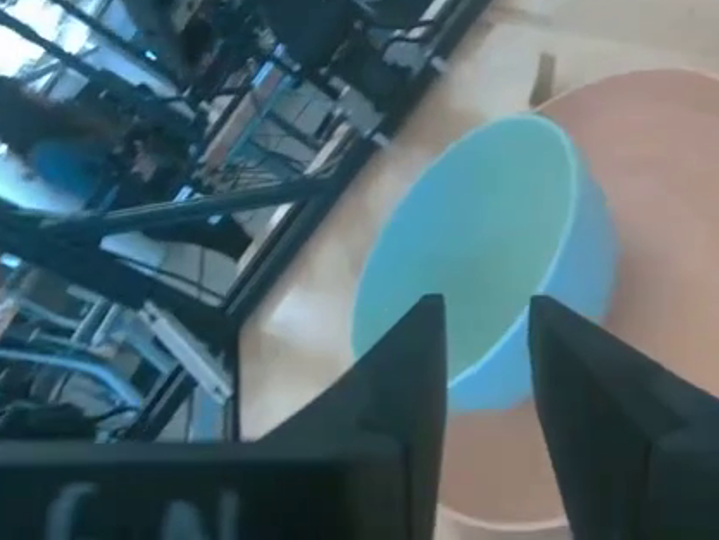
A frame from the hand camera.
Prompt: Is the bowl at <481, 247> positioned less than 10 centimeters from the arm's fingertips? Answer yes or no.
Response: No

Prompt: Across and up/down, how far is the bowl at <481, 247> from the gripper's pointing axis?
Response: 0.9 centimeters right and 6.1 centimeters down

